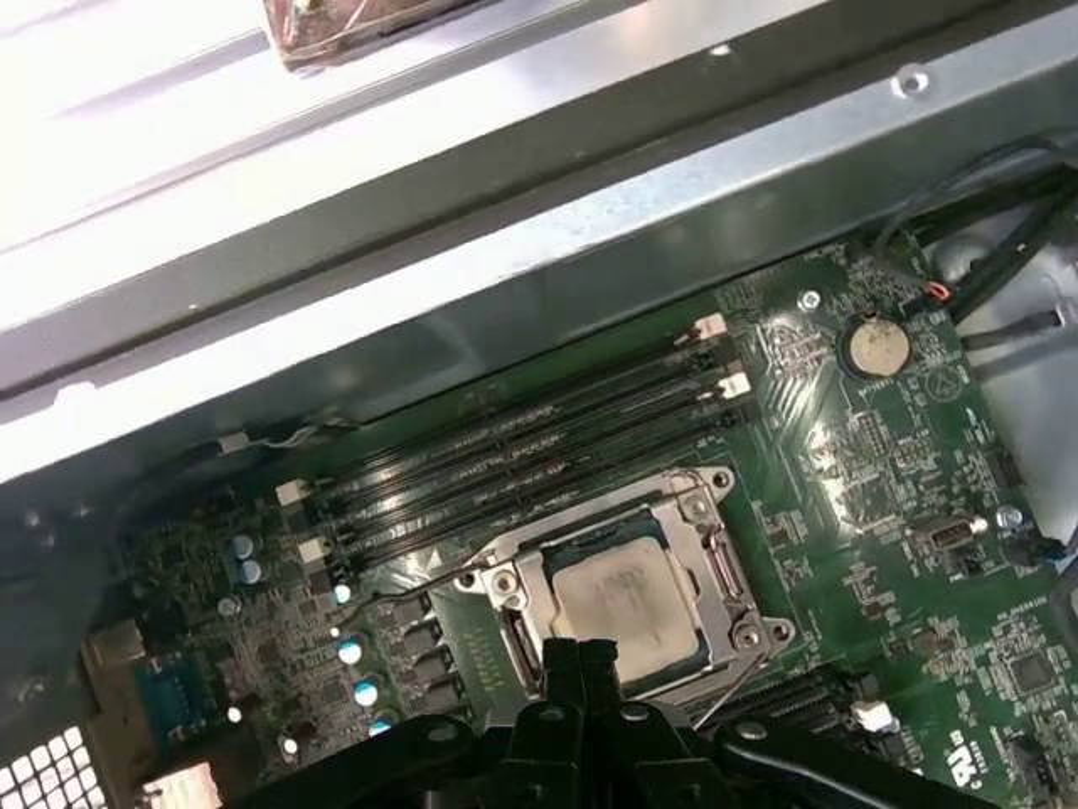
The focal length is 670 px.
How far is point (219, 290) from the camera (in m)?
0.085
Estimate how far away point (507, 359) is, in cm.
22.4
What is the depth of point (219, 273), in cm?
8.5
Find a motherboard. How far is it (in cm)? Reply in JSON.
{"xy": [753, 484], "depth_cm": 23.1}
